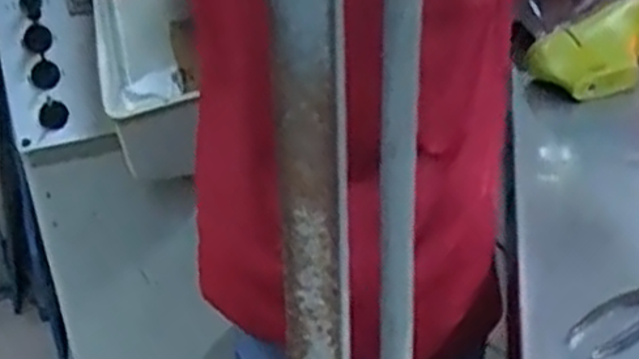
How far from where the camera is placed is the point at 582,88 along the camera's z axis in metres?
1.166

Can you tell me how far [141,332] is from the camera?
5.189 ft

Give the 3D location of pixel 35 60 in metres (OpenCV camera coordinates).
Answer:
(-0.405, -0.170, 1.287)

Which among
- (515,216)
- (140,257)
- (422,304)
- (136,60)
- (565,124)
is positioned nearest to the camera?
(422,304)

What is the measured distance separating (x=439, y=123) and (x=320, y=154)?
38.1cm

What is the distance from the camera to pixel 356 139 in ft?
1.485

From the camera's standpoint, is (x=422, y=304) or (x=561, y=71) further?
(x=561, y=71)

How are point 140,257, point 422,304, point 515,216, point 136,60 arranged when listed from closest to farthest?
point 422,304, point 515,216, point 136,60, point 140,257

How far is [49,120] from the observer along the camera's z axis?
130.5 cm

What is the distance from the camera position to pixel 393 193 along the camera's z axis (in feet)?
1.389

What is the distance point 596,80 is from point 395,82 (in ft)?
2.778

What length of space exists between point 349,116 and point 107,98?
0.754m

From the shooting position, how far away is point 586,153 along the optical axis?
1075 millimetres

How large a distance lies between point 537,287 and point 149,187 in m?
0.670

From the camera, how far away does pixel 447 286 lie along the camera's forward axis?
32.65 inches

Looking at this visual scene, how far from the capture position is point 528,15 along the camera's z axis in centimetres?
132.2

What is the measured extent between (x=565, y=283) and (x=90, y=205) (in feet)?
2.732

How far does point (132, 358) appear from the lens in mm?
1601

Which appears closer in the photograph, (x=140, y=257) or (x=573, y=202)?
(x=573, y=202)

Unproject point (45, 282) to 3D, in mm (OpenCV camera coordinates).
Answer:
(-475, 179, 1548)

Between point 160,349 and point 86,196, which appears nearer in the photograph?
point 86,196

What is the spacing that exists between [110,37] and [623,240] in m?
0.677

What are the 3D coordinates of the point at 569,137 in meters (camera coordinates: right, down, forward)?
(0.307, -0.051, 1.118)
